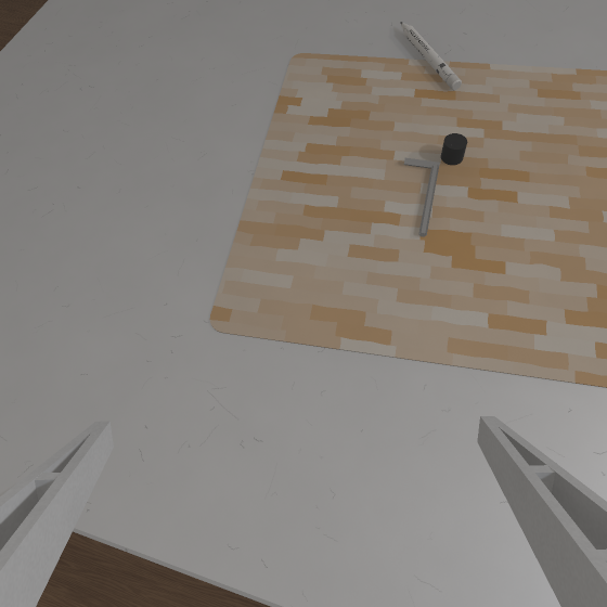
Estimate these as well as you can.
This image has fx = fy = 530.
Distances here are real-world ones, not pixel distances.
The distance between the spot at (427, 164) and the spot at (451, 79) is 98mm.
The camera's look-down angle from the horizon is 59°.
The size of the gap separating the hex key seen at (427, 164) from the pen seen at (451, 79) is 89mm.
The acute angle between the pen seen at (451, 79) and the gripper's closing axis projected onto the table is 69°.
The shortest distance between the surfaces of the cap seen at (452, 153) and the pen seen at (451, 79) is 70mm.
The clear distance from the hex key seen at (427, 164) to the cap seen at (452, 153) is 5mm.
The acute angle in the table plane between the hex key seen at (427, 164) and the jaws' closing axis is 74°.
